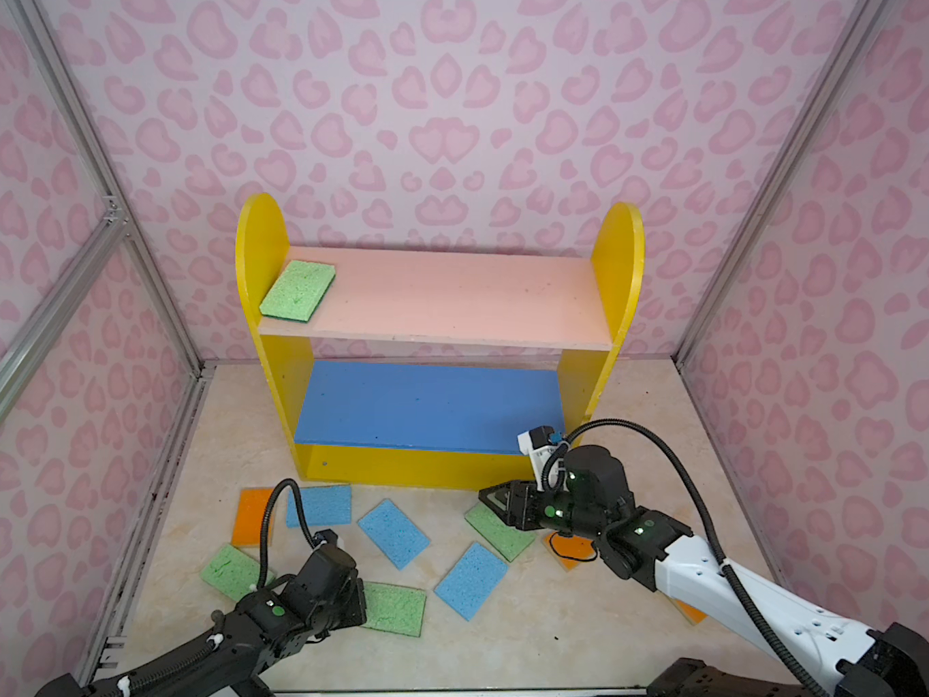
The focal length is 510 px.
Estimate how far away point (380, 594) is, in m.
0.857
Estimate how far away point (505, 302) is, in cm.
74.2
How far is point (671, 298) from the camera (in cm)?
113.8
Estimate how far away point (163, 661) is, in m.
0.509
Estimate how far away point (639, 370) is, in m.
1.210
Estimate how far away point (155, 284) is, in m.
1.063
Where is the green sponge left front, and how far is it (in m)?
(299, 291), 0.727 m
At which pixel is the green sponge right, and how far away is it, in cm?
(508, 541), 91.6 cm
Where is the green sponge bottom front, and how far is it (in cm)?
(390, 608), 84.4 cm
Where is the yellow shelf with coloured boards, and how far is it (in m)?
(358, 270), 1.034 m
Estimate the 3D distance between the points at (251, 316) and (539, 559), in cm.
63.7
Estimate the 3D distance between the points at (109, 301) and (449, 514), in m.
0.752
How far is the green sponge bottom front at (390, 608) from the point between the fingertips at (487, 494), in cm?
25.3
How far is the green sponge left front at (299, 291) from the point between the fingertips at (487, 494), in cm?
41.9
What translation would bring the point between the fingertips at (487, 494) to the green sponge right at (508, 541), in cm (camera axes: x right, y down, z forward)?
5.4, 10.6, 11.5
